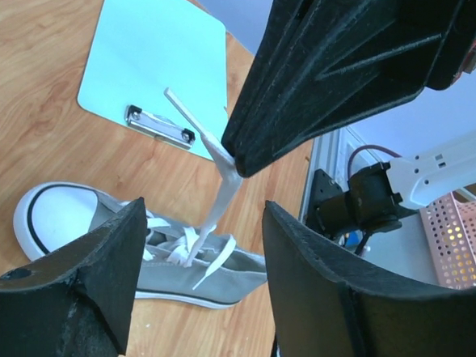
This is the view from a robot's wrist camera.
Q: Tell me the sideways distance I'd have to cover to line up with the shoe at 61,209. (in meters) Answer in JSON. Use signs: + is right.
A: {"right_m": -0.12}
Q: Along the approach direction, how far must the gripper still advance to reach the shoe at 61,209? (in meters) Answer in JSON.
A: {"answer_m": 0.08}
